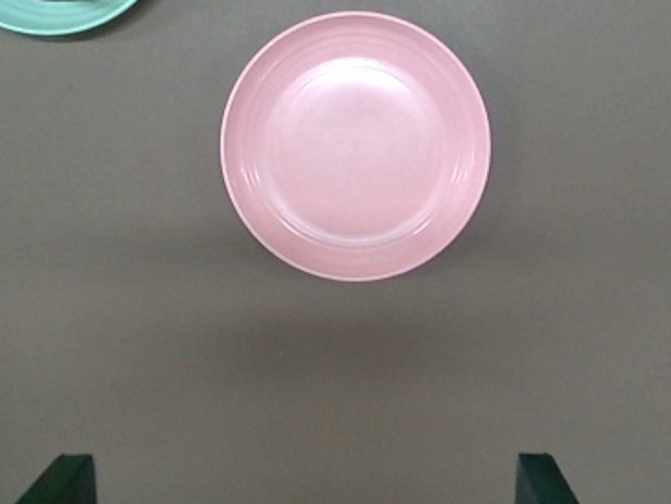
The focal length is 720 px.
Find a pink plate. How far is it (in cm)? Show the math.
Pixel: (353, 129)
Edges: (261, 240), (449, 52)
Span in the image = sqrt((449 - 261)^2 + (240 - 52)^2) = 266 px
Physical span ≈ 19.4 cm
Depth = focal length * physical span / span in the image = 720 * 19.4 / 266 = 52.5 cm
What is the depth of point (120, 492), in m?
0.58
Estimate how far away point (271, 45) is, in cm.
50.5
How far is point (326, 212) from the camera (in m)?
0.54
